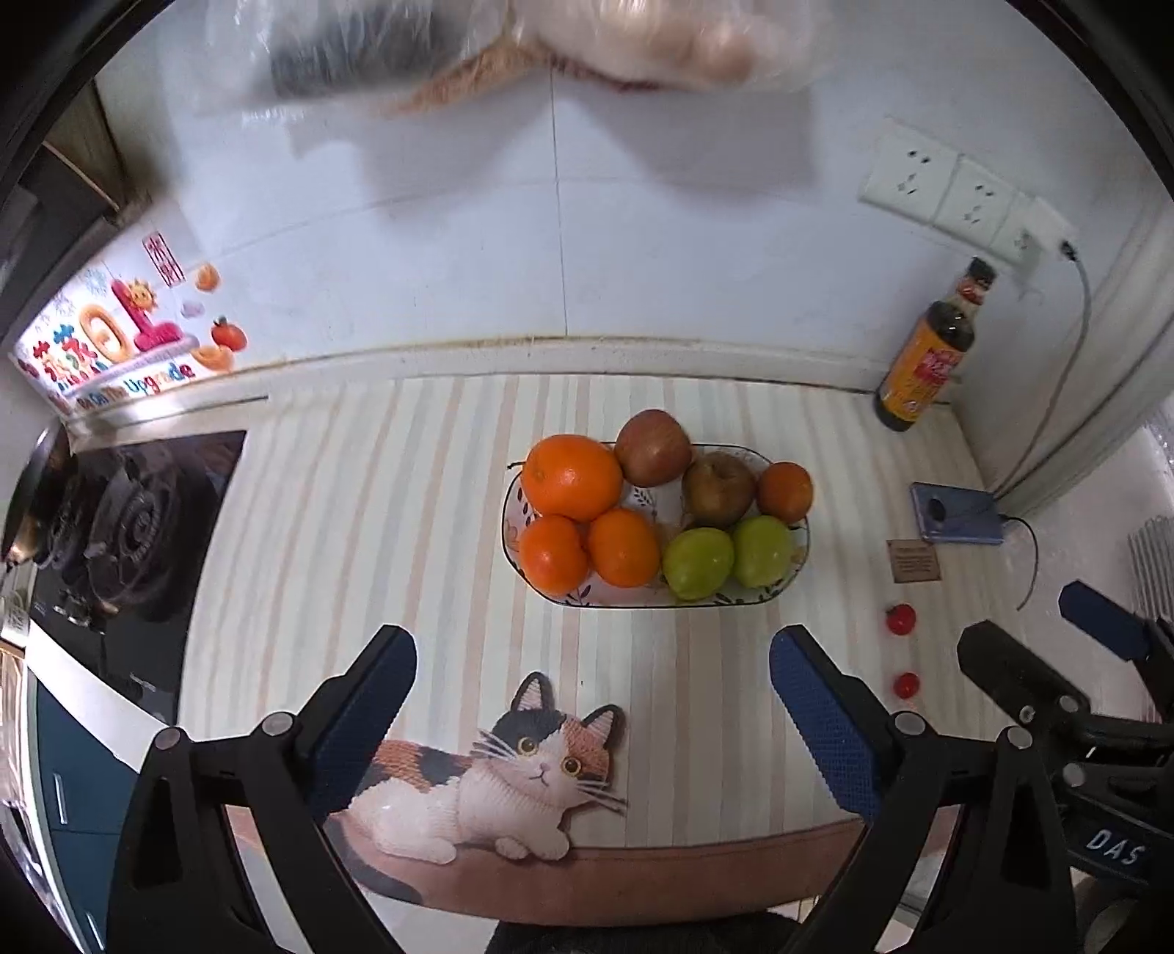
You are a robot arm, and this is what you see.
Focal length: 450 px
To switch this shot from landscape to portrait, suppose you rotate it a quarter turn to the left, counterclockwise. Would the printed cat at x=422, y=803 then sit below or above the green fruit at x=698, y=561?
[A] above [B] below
B
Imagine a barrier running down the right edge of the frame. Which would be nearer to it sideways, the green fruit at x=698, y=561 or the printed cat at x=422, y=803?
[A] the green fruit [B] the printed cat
A
